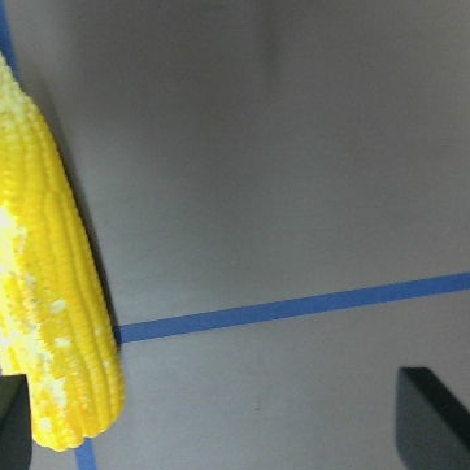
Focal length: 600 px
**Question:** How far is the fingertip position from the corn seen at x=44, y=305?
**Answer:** Approximately 11 cm.

